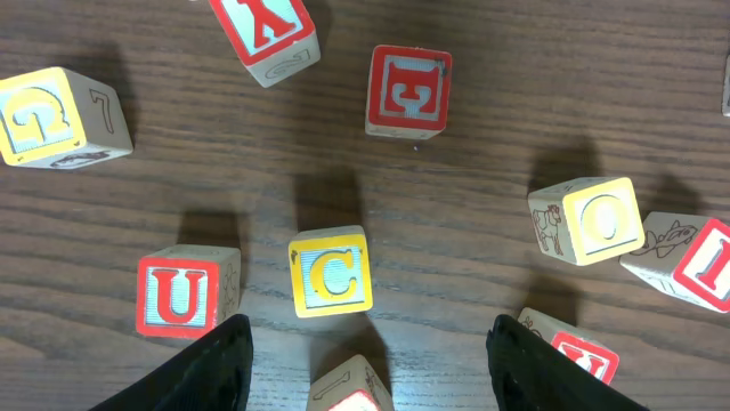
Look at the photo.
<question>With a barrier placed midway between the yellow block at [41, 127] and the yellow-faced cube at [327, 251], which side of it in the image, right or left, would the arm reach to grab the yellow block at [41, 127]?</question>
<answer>left</answer>
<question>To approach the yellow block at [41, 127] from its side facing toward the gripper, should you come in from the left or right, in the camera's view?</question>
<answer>right</answer>
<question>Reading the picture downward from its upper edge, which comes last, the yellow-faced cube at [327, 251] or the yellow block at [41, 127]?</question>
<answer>the yellow-faced cube</answer>
